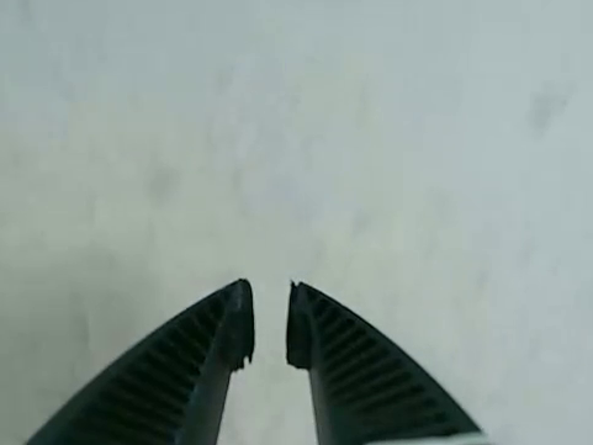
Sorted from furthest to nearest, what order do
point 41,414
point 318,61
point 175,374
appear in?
point 318,61 > point 41,414 > point 175,374

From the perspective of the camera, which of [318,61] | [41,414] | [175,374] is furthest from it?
[318,61]

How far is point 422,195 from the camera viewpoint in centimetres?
25.6

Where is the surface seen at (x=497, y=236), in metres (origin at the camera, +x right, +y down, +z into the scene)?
(0.091, 0.006, 0.251)

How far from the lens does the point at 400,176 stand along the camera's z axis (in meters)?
0.26

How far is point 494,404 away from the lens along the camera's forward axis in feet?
0.72

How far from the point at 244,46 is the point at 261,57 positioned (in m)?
0.01

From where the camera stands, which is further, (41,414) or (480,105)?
(480,105)

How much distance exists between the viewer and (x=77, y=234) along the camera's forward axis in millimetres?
225

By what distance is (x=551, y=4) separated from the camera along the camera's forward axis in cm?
32.6

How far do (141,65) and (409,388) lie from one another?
0.23 meters

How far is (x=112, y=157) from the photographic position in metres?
0.24

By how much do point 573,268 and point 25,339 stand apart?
0.23m

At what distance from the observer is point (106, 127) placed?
0.820 feet

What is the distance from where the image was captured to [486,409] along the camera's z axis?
21.7 cm

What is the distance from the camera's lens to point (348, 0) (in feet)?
1.00

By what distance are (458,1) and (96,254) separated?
0.24m

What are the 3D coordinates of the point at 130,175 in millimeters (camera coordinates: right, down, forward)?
(-72, -20, 240)

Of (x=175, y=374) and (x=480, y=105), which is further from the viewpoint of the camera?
(x=480, y=105)

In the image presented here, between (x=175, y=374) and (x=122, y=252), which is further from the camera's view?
(x=122, y=252)

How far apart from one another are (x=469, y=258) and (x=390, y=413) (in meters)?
0.17

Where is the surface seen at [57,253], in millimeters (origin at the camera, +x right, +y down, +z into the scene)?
(-94, 12, 220)
